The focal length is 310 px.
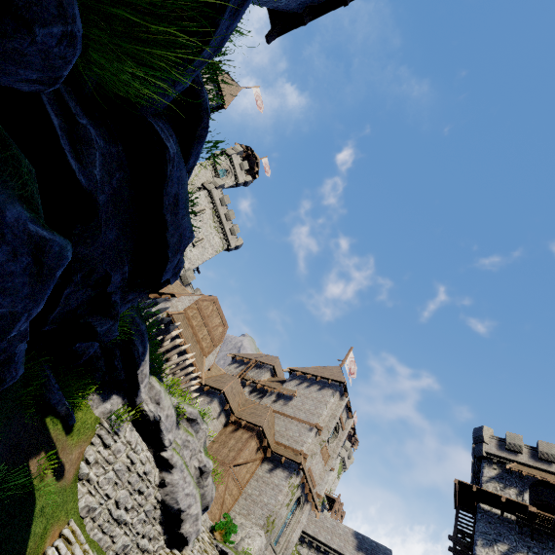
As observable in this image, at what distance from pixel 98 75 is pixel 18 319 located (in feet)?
6.16

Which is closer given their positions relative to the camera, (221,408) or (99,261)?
(99,261)

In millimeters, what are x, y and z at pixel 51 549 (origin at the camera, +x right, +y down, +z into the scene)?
(-5161, 6239, 7095)

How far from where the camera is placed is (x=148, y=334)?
414 inches

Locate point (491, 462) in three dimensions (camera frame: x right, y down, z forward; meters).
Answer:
(20.55, 17.84, 28.52)

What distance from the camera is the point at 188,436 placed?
13296 mm

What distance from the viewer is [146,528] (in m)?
11.5

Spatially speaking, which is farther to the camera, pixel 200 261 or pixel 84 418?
pixel 200 261

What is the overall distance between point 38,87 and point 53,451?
7937mm

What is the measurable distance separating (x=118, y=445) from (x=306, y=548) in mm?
34332

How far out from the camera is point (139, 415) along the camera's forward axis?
1105 cm

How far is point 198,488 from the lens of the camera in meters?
13.0

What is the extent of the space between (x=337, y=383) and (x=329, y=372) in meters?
2.76

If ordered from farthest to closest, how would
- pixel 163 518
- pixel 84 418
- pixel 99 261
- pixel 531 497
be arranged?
pixel 531 497 → pixel 163 518 → pixel 84 418 → pixel 99 261

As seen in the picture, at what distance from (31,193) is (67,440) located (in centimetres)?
930

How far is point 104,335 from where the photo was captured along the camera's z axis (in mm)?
6132

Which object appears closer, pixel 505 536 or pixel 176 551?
pixel 176 551

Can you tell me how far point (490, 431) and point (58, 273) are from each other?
40.2 m

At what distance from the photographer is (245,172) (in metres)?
59.3

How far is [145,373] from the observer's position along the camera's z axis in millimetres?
10376

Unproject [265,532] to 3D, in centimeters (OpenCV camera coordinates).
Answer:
(-82, 1790, 2126)

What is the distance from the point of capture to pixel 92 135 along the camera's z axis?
145 inches

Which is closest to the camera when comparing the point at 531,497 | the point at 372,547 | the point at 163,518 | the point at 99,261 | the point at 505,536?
the point at 99,261
